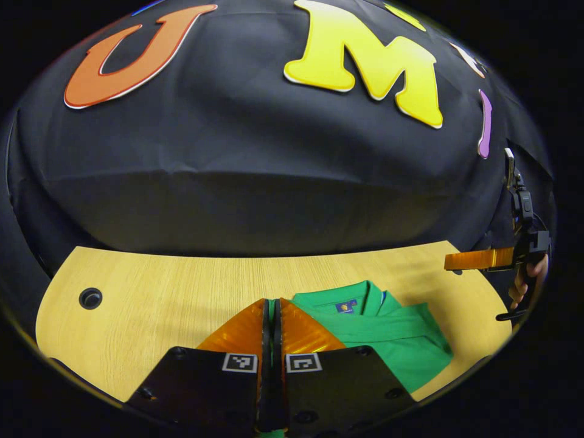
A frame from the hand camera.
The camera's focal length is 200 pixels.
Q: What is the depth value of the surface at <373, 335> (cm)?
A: 21.8
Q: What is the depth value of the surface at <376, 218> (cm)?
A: 36.2
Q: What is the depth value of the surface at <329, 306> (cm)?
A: 27.1
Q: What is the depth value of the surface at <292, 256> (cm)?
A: 37.3
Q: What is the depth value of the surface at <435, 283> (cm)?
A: 32.2
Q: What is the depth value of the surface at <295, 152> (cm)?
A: 26.4
